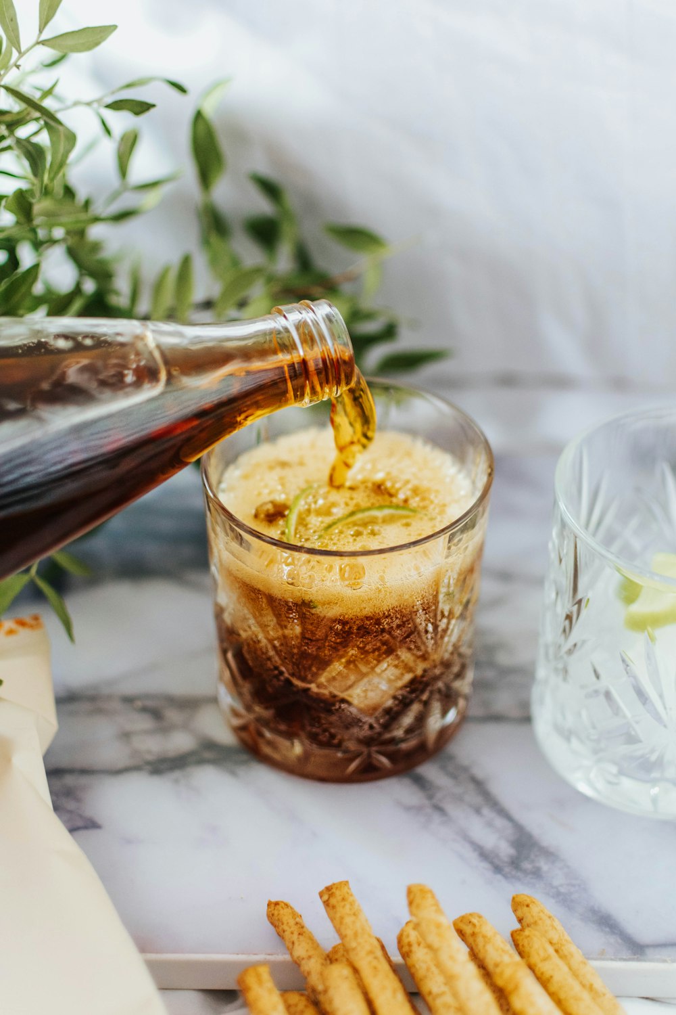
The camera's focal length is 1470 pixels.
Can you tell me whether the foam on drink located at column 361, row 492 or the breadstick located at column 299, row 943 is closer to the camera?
The breadstick
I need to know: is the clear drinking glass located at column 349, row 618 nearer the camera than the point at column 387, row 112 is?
Yes
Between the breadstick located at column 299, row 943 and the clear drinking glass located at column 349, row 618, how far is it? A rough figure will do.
9cm
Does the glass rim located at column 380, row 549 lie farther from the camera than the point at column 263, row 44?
No
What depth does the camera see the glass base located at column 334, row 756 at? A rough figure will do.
44cm
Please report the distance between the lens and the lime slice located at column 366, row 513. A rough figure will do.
43cm
